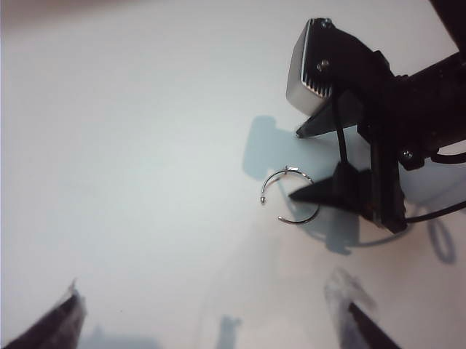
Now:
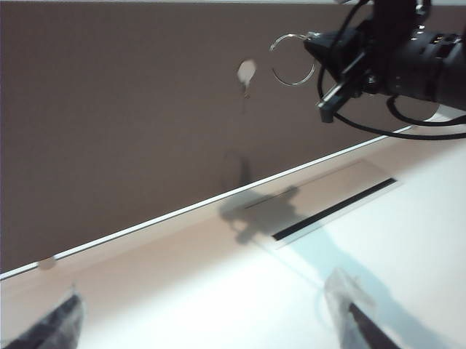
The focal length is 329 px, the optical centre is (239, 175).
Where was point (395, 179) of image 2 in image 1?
out of view
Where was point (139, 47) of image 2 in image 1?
out of view
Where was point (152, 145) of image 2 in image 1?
out of view
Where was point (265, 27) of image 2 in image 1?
out of view
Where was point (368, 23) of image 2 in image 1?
moved
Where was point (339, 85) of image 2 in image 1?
moved
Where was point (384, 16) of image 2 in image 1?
moved
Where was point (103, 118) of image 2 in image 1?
out of view
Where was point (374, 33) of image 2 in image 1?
moved
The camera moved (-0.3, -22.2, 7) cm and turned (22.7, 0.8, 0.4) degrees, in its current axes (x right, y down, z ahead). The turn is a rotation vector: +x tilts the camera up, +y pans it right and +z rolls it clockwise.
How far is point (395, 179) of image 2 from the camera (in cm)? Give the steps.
Match in image 1: out of view, so can't triangulate
Depth by eye ~ 76.4 cm
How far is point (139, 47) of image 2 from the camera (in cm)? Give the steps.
Match in image 1: out of view, so can't triangulate
Depth by eye ~ 37.7 cm
